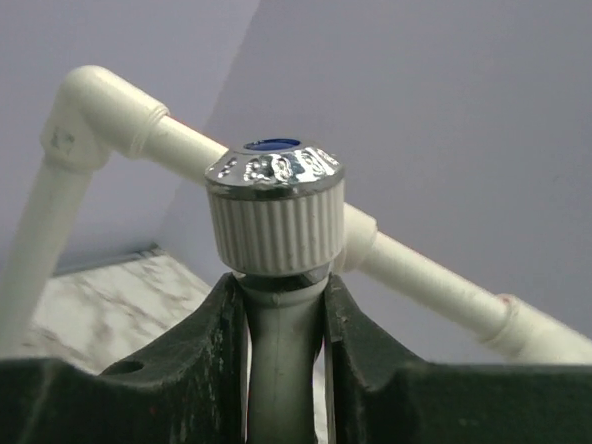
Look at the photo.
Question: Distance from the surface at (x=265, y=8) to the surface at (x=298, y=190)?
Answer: ~747 millimeters.

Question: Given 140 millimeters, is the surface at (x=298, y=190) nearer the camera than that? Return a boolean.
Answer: True

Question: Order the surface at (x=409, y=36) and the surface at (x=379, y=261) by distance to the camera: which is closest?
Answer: The surface at (x=379, y=261).

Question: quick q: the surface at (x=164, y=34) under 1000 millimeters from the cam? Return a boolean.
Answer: True

